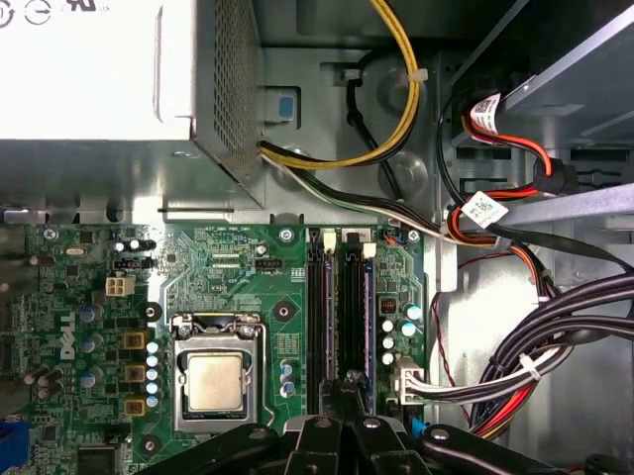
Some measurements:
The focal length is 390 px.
- Check whether the distance from the camera to the power supply seen at x=100, y=80 is below 60 mm. Reply YES or NO.
- NO.
- Tell me which of point x=583, y=105 and the twin stick seen at x=329, y=309 sits nearer to the lens.
- Point x=583, y=105.
- depth check: the processor socket seen at x=215, y=376 beyond point x=247, y=32? Reply YES or NO.
- YES.
- Estimate, in the real 3D scene, the distance from the power supply seen at x=100, y=80 to the green motherboard seen at x=229, y=278. I need it in millimetres. A rough figure will do.
- 152 mm.
- Say how far the processor socket seen at x=215, y=376 is from the twin stick seen at x=329, y=309. I need it in millimetres. A rough figure will do.
- 73 mm.
- I'd like to know which is nearer the camera: point x=184, y=187 or point x=600, y=182.
- Point x=184, y=187.
